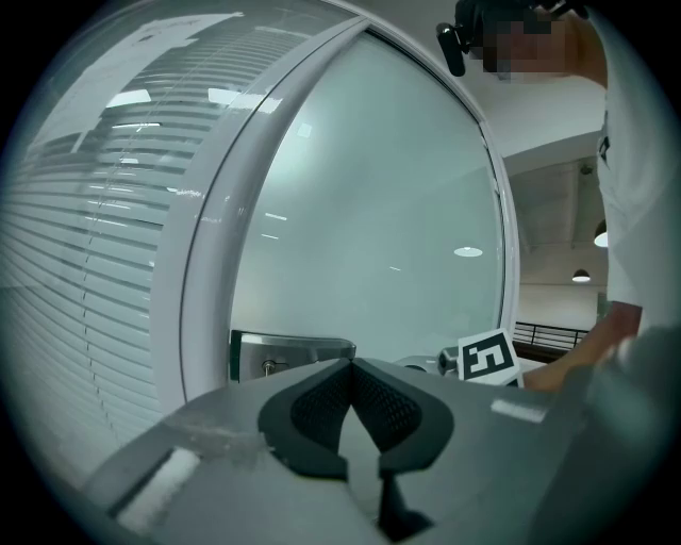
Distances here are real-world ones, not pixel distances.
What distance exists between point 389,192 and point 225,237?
0.261 metres

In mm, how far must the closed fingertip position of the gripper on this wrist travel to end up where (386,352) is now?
181

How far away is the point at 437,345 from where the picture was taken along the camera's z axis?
31.7 cm

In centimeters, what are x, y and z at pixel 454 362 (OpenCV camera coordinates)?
(12.8, 10.2, 14.8)

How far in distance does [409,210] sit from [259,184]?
0.839 ft

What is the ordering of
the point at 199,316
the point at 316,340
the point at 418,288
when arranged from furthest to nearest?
1. the point at 418,288
2. the point at 316,340
3. the point at 199,316

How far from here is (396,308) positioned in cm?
26.4

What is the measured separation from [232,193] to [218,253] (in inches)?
2.10

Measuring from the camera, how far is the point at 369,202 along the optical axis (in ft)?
0.799

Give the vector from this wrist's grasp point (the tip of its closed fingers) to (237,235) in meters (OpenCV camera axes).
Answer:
(-0.100, -0.087, 0.014)

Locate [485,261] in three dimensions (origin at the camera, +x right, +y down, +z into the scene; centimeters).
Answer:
(47.7, -4.1, 43.2)

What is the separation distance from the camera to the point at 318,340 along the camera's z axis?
0.198 meters

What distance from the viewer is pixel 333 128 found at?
0.214 metres

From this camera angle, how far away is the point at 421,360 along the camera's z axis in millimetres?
210

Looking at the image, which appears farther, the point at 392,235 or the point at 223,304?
the point at 392,235

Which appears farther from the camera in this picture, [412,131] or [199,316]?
[412,131]

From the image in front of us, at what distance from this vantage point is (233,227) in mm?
119

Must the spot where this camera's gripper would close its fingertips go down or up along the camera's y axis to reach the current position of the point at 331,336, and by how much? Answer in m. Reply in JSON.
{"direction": "down", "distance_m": 0.035}

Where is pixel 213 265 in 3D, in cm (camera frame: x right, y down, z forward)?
(-10.4, -0.6, 10.8)

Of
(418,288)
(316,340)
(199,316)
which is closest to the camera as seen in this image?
(199,316)

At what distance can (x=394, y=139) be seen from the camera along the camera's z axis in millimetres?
270

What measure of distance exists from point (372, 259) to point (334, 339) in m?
0.131

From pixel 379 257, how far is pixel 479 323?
1.486ft

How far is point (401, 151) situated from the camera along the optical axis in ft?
0.909

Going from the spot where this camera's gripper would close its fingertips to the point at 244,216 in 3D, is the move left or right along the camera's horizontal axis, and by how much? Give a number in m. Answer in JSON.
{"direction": "left", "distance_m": 0.097}

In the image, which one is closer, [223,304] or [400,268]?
[223,304]

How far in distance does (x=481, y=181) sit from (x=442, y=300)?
557 mm
